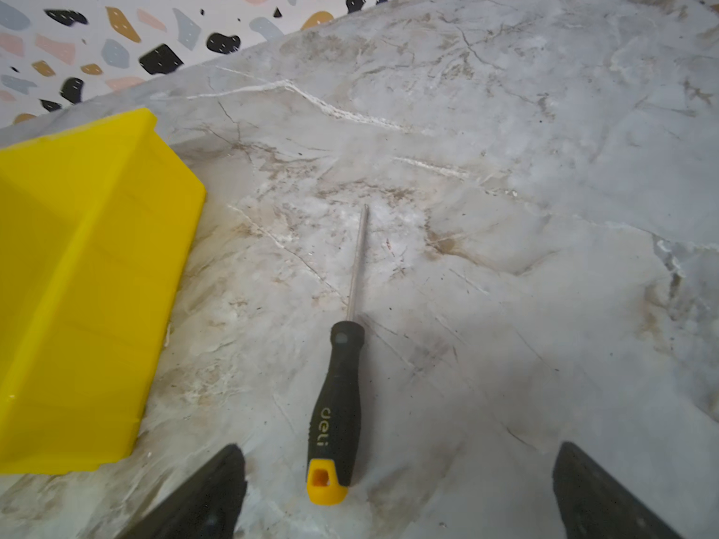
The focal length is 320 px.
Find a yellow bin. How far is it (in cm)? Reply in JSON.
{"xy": [100, 273], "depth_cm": 19.6}
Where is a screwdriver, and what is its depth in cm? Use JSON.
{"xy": [339, 400], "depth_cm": 16.7}
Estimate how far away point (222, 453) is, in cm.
8.7
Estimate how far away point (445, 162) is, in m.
0.262
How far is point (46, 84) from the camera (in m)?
0.478
